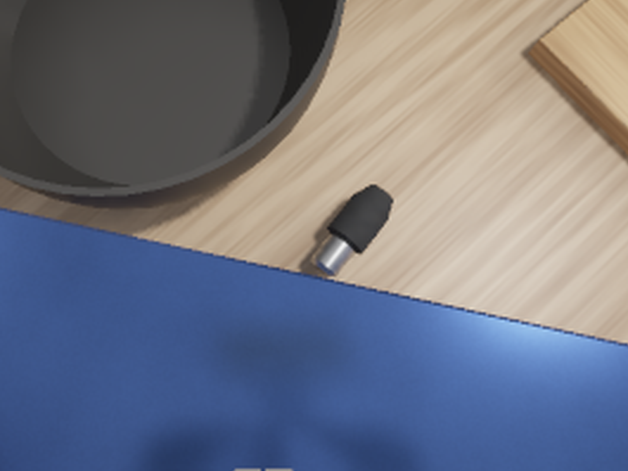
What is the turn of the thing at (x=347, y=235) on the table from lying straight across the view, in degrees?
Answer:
Roughly 52 deg.
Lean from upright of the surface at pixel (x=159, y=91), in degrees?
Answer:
Roughly 90 deg.
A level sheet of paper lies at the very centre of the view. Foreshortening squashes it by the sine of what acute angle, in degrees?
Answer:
Roughly 79 deg.
